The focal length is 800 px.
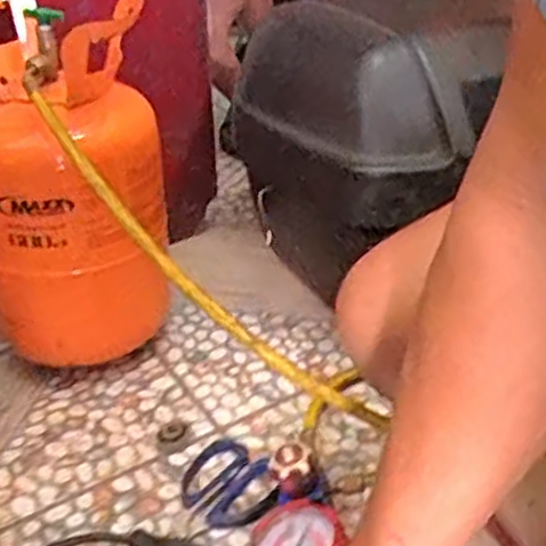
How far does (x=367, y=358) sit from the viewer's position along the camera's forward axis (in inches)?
22.03

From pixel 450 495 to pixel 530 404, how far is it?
61mm

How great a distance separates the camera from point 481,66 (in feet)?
2.44

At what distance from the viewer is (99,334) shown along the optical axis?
2.562 ft

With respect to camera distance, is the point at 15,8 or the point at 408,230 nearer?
the point at 408,230

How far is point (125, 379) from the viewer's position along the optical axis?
809 millimetres

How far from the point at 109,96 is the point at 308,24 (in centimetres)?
30.3

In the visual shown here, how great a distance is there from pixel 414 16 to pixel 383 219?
1.251 ft

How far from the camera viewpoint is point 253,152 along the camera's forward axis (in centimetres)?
90.7

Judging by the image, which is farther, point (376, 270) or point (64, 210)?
point (64, 210)

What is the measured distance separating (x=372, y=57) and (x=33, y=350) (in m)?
0.43

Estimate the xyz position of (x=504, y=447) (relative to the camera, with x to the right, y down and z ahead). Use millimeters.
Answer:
(115, 86, 405)

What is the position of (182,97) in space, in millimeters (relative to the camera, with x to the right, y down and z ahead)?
(-110, -212, 961)

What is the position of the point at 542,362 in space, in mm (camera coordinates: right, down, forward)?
(129, 43, 390)

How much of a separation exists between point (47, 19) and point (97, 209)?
0.555 ft

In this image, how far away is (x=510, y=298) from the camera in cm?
38.0

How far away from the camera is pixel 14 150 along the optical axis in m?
0.69

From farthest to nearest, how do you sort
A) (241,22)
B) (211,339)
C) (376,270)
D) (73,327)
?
1. (241,22)
2. (211,339)
3. (73,327)
4. (376,270)

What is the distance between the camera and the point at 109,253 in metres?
0.73

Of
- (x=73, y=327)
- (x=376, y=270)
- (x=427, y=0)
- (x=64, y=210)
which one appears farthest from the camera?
(x=427, y=0)

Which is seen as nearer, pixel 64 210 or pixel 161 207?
pixel 64 210

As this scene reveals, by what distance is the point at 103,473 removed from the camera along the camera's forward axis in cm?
70.3

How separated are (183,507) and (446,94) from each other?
1.428 feet
